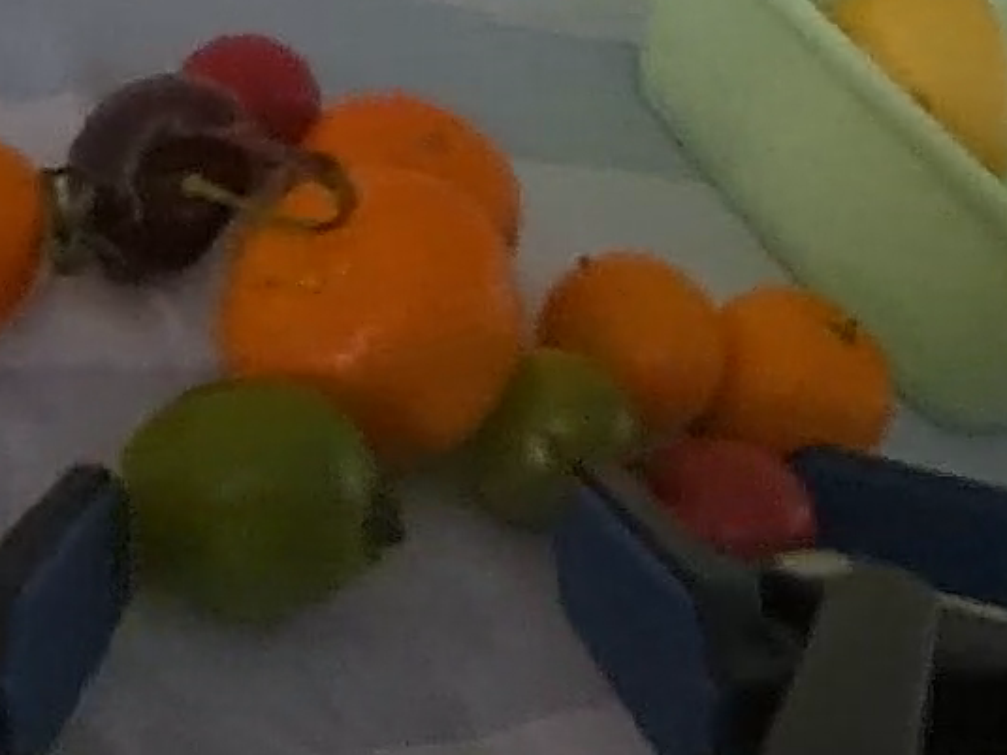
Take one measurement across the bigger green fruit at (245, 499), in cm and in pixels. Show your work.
Physical size ≈ 2.8 cm
Endpoints: (185, 393), (308, 607)
Size in the image = √((308 - 185)² + (607 - 393)²) = 247 px
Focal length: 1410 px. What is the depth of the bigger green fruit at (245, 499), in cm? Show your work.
Distance from the camera = focal length · physical size / size in the image = 1410 · 2.8 / 247 = 16.0 cm
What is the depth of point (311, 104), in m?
0.228
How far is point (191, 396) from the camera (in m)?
0.163
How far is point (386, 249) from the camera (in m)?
0.179
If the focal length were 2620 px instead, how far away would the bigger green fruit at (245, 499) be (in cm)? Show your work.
Distance from the camera = focal length · physical size / size in the image = 2620 · 2.8 / 247 = 29.7 cm
